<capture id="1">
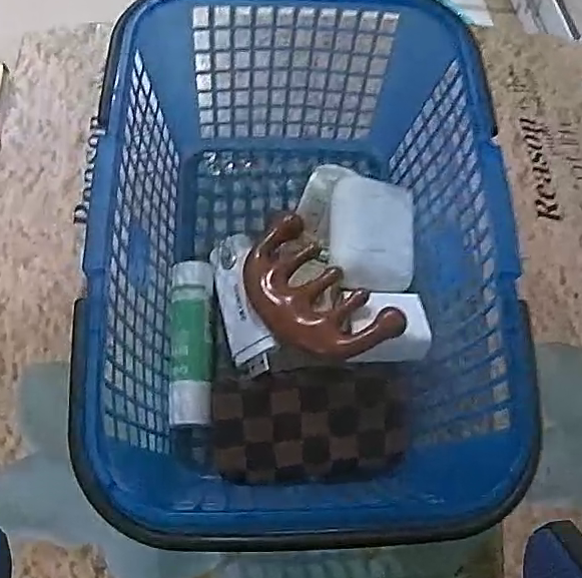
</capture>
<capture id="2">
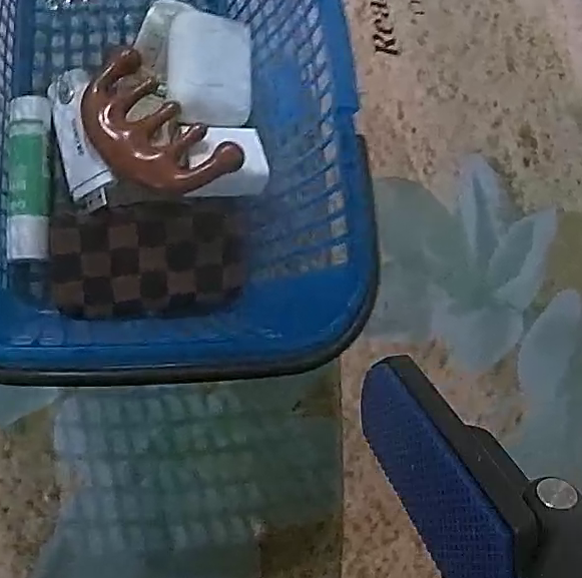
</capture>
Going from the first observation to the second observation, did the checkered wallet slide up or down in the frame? Up.
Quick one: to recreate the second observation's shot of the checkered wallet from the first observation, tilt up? No.
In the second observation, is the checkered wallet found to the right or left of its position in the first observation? Left.
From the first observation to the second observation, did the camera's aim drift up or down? Down.
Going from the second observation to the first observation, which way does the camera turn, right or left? Left.
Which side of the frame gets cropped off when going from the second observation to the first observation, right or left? Right.
